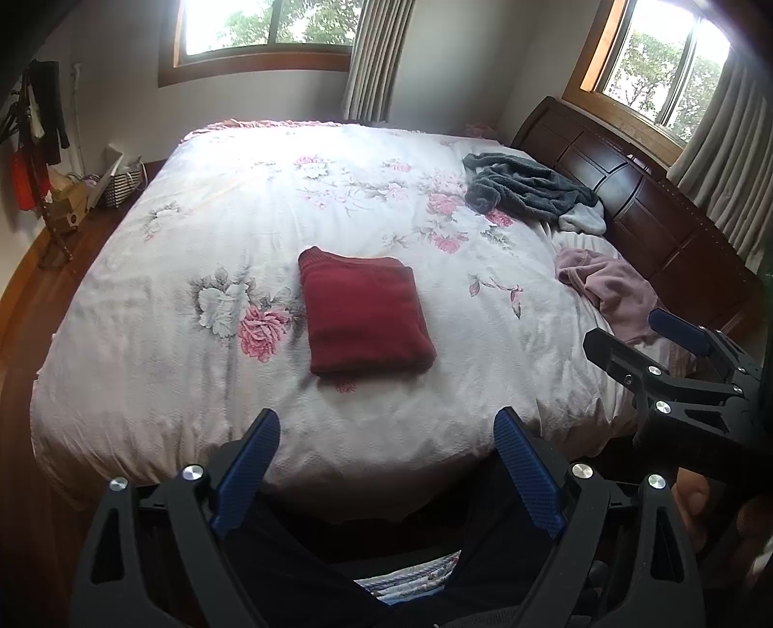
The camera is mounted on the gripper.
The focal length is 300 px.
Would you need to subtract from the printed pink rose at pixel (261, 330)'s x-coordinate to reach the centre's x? No.
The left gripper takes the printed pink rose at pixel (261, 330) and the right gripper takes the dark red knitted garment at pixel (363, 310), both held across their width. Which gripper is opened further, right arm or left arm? Right arm.
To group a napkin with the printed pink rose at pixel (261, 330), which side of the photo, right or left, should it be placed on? Left.
